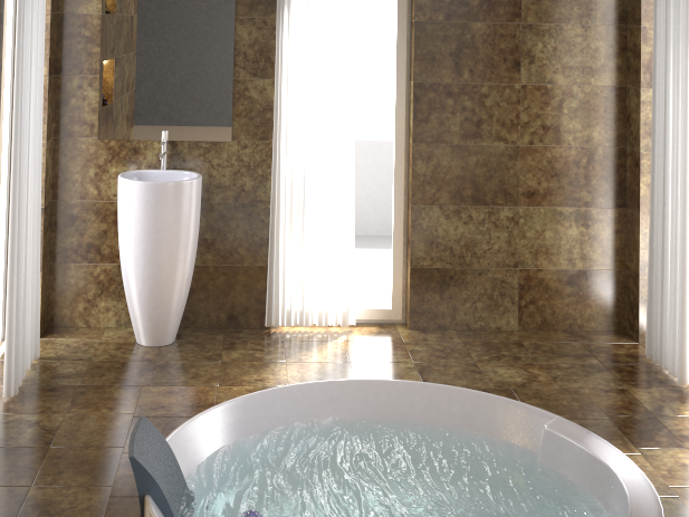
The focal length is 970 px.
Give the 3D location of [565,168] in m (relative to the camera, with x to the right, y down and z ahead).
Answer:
(1.30, -0.53, 5.81)

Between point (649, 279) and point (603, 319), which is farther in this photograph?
point (603, 319)

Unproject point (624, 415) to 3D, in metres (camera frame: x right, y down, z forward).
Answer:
(1.28, 0.68, 4.87)

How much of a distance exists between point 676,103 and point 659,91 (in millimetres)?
184

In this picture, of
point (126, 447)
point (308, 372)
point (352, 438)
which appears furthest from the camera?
point (308, 372)

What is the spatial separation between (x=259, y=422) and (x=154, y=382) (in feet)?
2.96

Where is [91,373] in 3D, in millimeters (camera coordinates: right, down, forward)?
(-1261, 549, 5095)

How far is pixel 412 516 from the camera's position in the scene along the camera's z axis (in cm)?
371

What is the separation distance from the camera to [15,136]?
4.44m

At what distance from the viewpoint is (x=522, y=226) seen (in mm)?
5871

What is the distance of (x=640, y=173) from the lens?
18.5 ft

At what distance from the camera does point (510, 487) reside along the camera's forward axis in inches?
156

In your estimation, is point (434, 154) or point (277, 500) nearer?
point (277, 500)

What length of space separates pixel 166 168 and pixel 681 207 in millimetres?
2772

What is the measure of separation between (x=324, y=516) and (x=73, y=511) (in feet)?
2.99

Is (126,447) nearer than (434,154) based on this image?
Yes

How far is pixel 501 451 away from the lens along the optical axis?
14.0 feet

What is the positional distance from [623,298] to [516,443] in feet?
6.57

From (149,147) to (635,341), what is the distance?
9.76 ft

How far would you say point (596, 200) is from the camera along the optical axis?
5.88 metres

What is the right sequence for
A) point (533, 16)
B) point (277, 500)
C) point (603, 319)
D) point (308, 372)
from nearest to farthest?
point (277, 500), point (308, 372), point (533, 16), point (603, 319)

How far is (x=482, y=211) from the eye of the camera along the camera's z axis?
19.1 ft

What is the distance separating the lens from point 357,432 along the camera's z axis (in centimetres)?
435
